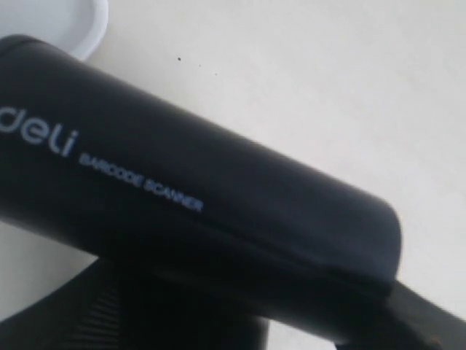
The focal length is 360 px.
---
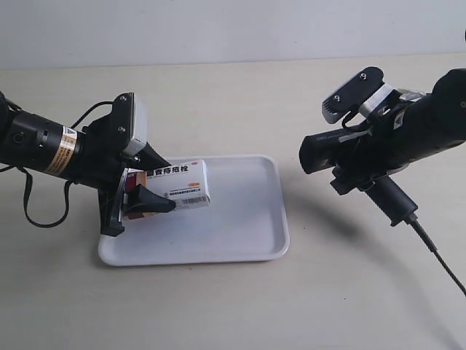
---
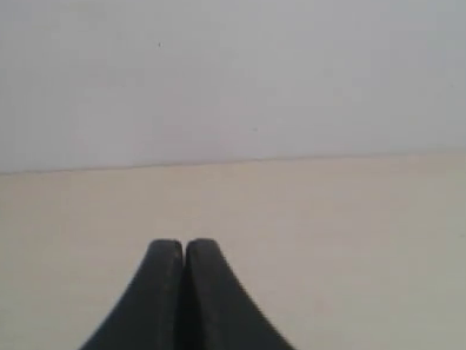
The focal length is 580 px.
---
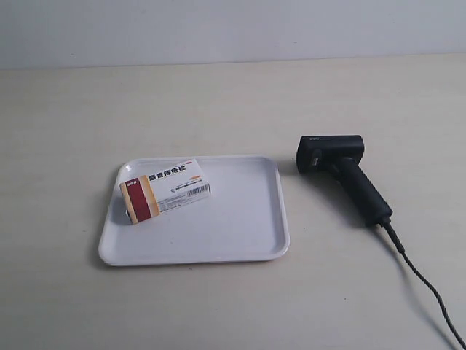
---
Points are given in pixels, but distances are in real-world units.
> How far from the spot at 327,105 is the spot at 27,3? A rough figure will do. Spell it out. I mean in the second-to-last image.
three hundred forty-two millimetres
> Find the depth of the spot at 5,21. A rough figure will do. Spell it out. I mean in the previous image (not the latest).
six hundred sixteen millimetres
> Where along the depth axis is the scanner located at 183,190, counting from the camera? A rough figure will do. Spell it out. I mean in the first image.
seventy-three millimetres
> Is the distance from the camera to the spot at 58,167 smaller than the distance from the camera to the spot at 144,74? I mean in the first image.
yes
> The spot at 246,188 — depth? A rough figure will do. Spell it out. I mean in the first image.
seventy-six millimetres
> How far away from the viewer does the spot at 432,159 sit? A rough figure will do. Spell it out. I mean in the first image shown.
two hundred twenty-one millimetres
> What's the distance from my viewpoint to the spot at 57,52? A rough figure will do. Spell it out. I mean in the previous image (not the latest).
six hundred thirty-one millimetres
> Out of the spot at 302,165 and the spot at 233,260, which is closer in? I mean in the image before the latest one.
the spot at 233,260
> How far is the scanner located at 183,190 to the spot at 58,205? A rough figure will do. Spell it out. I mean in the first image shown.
twenty-four millimetres
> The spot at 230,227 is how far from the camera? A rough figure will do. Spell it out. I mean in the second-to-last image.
five hundred ninety-four millimetres
